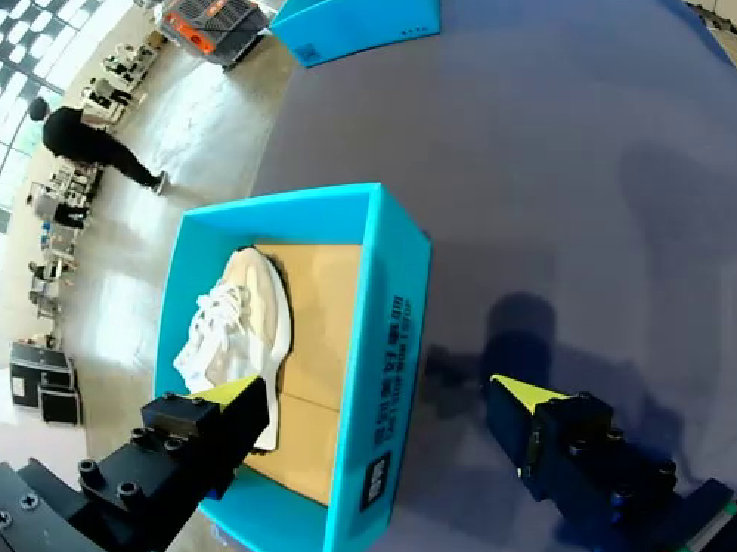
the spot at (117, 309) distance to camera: 251.2 centimetres
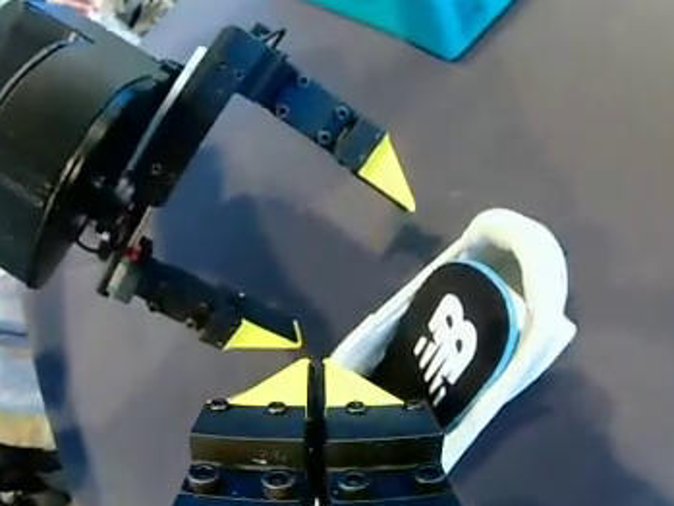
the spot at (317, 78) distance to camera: 39.2 centimetres
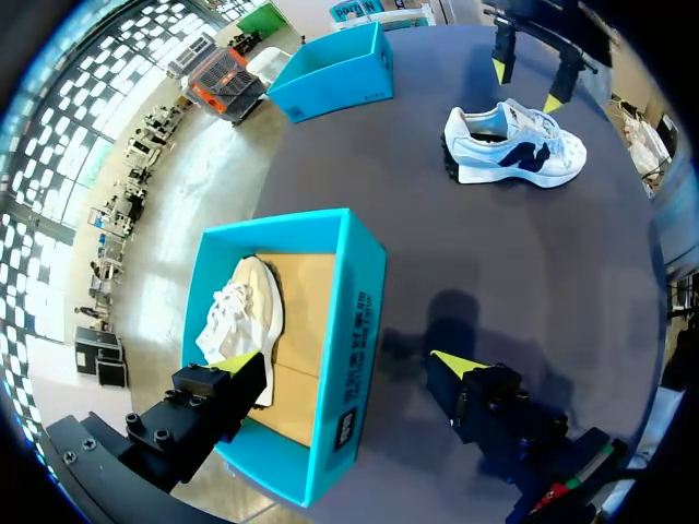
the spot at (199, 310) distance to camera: 34.6 centimetres
